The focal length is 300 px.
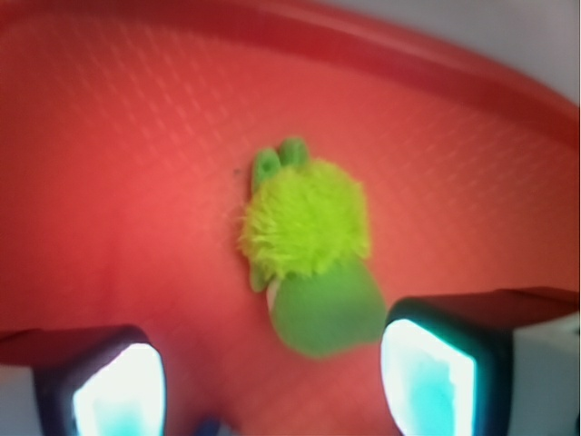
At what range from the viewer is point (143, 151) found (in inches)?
4.76

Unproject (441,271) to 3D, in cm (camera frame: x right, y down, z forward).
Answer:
(7.8, 2.3, 13.8)

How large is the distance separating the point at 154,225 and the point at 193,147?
1.42 inches

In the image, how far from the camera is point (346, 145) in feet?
0.44

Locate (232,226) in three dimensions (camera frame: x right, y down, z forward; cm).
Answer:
(-1.8, 0.2, 12.3)

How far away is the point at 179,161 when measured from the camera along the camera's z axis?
0.404ft

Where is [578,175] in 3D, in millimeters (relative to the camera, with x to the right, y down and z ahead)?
(175, -27, 154)

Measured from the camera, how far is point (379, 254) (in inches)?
5.23

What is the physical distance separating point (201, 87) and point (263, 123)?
31mm

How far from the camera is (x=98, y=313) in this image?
0.368 ft

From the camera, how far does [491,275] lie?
0.14m

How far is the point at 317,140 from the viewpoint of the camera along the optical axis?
0.13 meters

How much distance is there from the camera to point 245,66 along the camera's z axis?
130 mm

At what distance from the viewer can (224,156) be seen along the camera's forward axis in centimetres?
12.6
